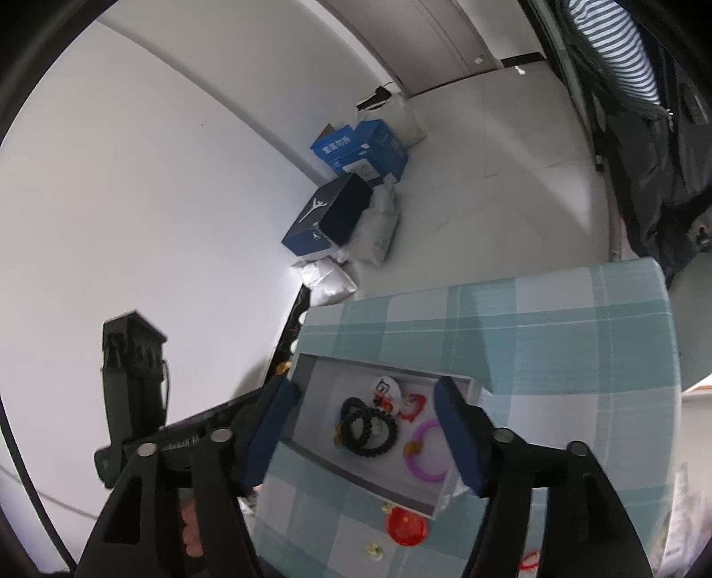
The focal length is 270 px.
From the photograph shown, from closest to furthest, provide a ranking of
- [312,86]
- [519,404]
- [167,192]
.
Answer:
[519,404]
[167,192]
[312,86]

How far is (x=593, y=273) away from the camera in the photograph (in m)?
0.17

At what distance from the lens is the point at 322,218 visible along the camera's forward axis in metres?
0.92

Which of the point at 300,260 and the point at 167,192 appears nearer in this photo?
the point at 167,192

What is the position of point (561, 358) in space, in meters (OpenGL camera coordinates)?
(0.155, -0.039, -0.171)

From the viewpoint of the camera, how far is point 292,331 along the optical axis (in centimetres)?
109.9

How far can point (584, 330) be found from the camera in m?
0.17

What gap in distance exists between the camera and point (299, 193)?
1136mm

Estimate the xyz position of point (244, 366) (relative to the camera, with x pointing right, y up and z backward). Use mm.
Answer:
(-456, -224, -970)

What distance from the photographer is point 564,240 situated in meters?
0.60

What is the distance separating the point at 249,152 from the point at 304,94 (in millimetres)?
569

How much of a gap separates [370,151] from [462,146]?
1.428ft

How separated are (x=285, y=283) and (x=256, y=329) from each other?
0.747ft

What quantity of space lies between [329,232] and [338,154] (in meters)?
0.51

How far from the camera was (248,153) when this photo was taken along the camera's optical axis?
935mm

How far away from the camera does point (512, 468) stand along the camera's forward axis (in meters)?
0.06

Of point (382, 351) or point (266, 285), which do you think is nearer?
point (382, 351)
